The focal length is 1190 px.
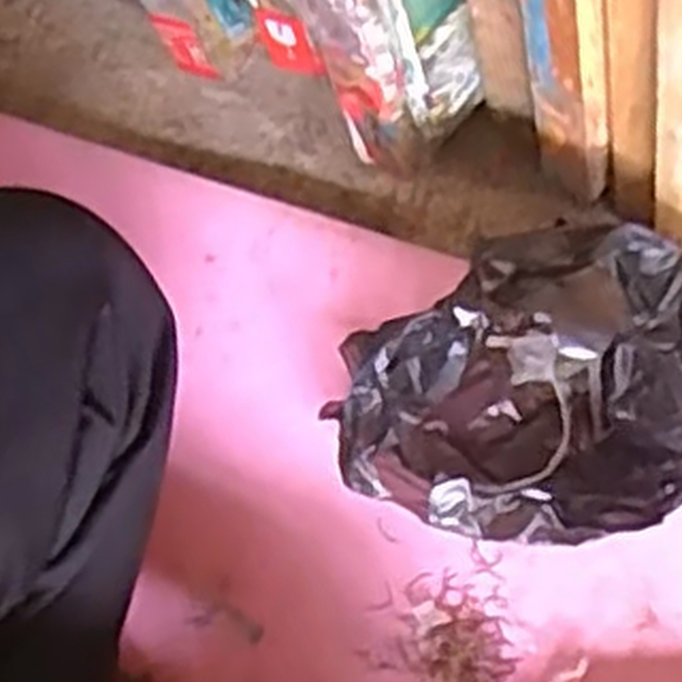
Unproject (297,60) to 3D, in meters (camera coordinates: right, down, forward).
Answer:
(-0.026, -0.165, 0.691)

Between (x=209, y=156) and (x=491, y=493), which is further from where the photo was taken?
(x=209, y=156)

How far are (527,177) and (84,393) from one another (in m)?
0.321

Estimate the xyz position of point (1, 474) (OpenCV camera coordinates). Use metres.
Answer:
(-0.131, 0.051, 0.457)

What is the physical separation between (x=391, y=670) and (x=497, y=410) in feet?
0.462

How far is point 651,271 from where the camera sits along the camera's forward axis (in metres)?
0.588

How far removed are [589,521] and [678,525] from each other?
0.207ft

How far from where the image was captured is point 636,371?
56.1 centimetres

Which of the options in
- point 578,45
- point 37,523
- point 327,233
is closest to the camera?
point 37,523

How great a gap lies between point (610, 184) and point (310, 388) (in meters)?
0.205

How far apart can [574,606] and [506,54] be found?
28.8 cm

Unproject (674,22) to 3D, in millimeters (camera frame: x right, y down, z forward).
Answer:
(150, -143, 531)

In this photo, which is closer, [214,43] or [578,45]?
[578,45]

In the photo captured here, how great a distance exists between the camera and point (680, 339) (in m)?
0.585

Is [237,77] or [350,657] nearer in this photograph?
[350,657]

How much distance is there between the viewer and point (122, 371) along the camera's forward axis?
486 mm

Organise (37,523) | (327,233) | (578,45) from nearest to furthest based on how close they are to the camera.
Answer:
1. (37,523)
2. (578,45)
3. (327,233)

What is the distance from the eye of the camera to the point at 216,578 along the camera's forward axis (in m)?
0.614

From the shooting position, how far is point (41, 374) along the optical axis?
471 millimetres

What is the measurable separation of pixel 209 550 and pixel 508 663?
0.157m

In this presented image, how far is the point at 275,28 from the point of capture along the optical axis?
2.245 feet

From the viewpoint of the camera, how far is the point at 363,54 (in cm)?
59.7

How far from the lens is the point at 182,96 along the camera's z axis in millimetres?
704
